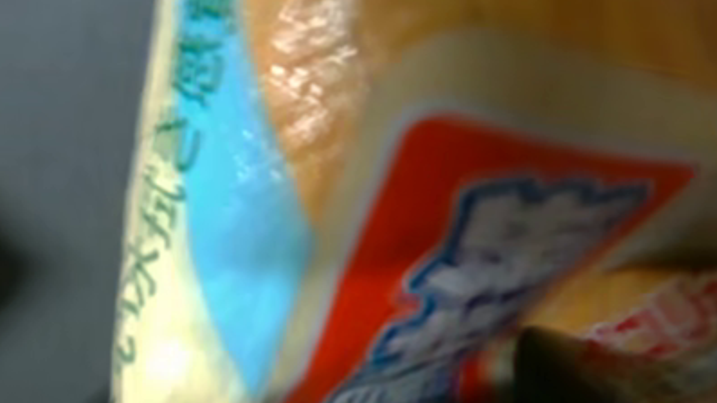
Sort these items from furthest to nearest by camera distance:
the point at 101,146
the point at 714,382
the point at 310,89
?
the point at 714,382, the point at 101,146, the point at 310,89

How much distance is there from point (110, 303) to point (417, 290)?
0.064 metres

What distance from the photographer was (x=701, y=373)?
11.4 cm

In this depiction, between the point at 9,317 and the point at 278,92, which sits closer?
the point at 278,92

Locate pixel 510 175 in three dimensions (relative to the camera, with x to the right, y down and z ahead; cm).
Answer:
(1.7, -0.3, 6.6)

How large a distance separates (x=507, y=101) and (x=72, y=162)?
7.0cm

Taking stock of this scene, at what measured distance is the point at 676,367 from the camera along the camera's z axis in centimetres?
11.1

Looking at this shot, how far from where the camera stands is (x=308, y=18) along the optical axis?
0.194 ft

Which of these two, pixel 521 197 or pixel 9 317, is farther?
pixel 9 317

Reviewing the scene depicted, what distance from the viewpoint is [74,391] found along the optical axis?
10.9cm

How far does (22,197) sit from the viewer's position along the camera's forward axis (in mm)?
96

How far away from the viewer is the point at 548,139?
66mm

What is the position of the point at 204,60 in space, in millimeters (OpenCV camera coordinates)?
(-16, -15, 61)

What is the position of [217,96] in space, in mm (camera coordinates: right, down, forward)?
(-15, -11, 61)

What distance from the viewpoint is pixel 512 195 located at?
0.066m

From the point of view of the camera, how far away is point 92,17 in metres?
0.087

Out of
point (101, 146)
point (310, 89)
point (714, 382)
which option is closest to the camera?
point (310, 89)

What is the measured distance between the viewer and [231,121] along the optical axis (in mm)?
61

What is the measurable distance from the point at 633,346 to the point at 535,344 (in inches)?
1.48

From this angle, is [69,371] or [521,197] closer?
[521,197]

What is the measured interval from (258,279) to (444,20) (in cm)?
3.4

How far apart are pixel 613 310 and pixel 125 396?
0.081 meters

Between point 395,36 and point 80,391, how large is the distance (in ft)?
0.297
